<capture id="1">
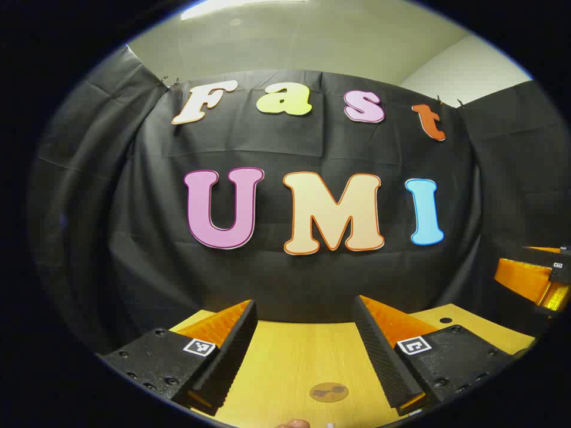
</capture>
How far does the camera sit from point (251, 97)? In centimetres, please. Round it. 54 centimetres
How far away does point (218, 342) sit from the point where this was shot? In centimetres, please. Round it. 7 centimetres
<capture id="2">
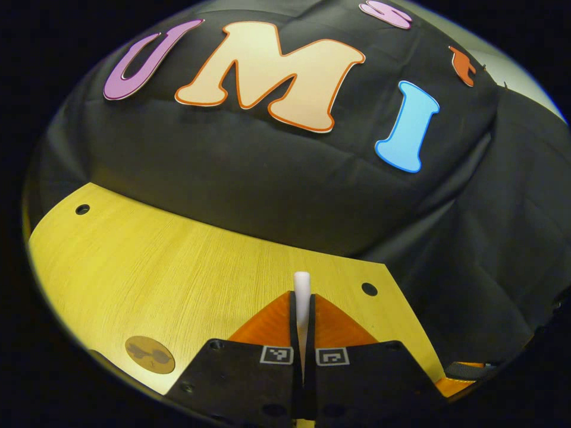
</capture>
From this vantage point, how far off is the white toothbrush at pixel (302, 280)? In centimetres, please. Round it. 14 centimetres
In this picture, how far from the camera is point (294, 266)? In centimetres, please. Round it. 49 centimetres
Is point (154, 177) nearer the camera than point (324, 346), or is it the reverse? point (324, 346)
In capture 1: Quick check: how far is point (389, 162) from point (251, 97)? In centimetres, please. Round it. 53 centimetres
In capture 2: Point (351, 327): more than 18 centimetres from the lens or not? no
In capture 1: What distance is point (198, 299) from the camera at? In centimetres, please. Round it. 55 centimetres
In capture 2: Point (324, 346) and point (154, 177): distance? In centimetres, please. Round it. 53 centimetres
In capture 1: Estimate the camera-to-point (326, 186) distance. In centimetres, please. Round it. 51 centimetres
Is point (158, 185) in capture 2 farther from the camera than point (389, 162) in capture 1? no
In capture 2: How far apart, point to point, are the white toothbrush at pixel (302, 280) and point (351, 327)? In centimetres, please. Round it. 6 centimetres
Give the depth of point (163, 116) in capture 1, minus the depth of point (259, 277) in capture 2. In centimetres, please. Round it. 12 centimetres
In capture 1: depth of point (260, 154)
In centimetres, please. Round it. 53 centimetres
